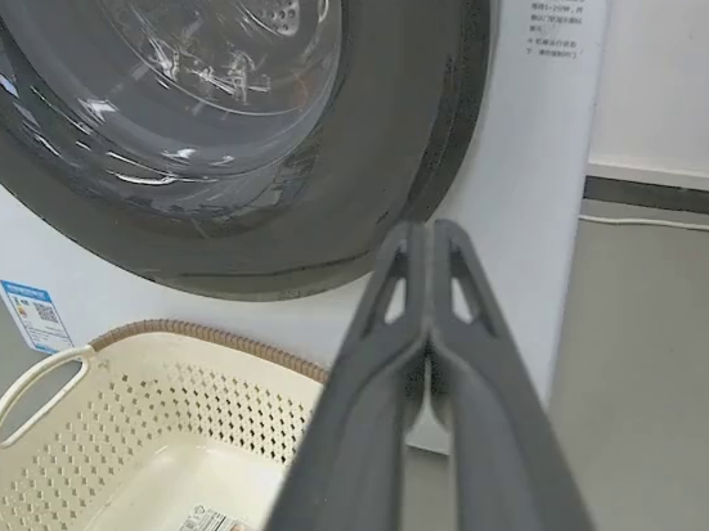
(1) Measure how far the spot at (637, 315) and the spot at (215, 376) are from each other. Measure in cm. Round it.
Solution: About 53 centimeters, straight-line.
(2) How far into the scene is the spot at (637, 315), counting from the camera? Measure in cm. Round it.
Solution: Its depth is about 80 centimeters.
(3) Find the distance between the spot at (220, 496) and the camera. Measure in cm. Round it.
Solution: I'd estimate 66 centimeters.
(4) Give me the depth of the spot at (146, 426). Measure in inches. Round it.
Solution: The camera is 27 inches from the spot at (146, 426).
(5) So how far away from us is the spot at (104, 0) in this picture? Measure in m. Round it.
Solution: The camera is 0.49 meters from the spot at (104, 0).
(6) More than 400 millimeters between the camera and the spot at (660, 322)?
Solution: yes
